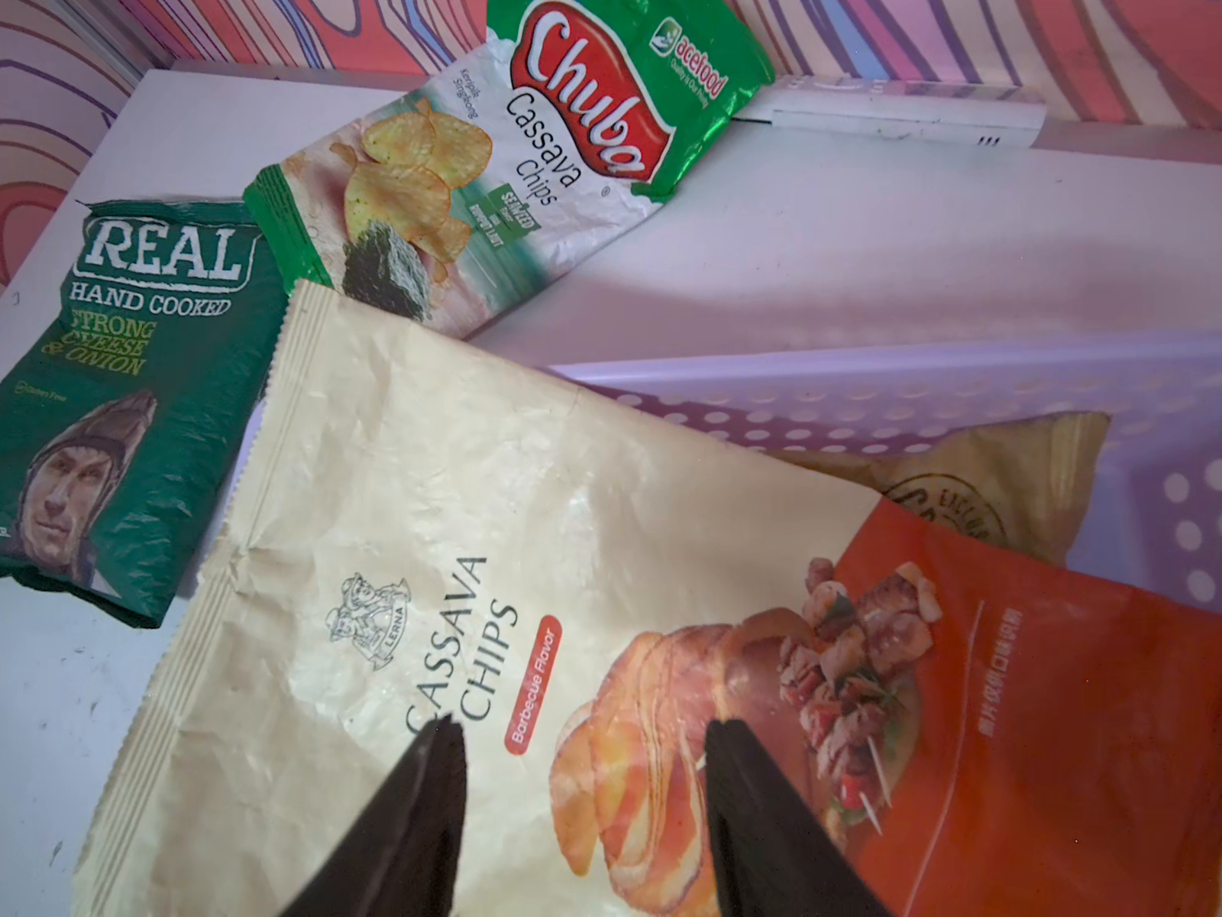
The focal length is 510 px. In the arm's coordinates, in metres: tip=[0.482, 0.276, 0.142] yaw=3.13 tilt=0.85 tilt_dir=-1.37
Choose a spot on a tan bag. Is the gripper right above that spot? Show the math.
Tan bag: at (1003, 479)
Where the gripper would land: (643, 721)
Error right in the image ~ 0.115 m
Error up in the image ~ 0.067 m
Image right, in the arm's axes = (cos(yaw), sin(yaw)) = (cos(3.13), sin(3.13)) = (-1.000, 0.012)
Image up, in the arm's axes = (-sin(yaw), cos(yaw)) = (-0.012, -1.000)
Move = error right * image right + error up * image up = 0.115 * (-1.000, 0.012) + 0.067 * (-0.012, -1.000) = (-0.116, -0.066) m
Goal = tip + move = (0.482, 0.276) + (-0.116, -0.066) = (0.366, 0.210) m
Distance to move = sqrt((-0.116)**2 + (-0.066)**2) = 0.133 m
Lined up (within 0.02 m)? 0.133 >= 0.02, so no
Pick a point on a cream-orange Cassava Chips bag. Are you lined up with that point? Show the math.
Cream-orange Cassava Chips bag: at (504, 555)
Where the gripper would land: (643, 721)
Error right in the image ~ -0.043 m
Error up in the image ~ 0.044 m
Image right, in the arm's axes = (cos(yaw), sin(yaw)) = (cos(3.13), sin(3.13)) = (-1.000, 0.012)
Image up, in the arm's axes = (-sin(yaw), cos(yaw)) = (-0.012, -1.000)
Move = error right * image right + error up * image up = -0.043 * (-1.000, 0.012) + 0.044 * (-0.012, -1.000) = (0.042, -0.045) m
Goal = tip + move = (0.482, 0.276) + (0.042, -0.045) = (0.524, 0.231) m
Distance to move = sqrt(0.042**2 + (-0.045)**2) = 0.062 m
Lined up (within 0.02 m)? 0.062 >= 0.02, so no
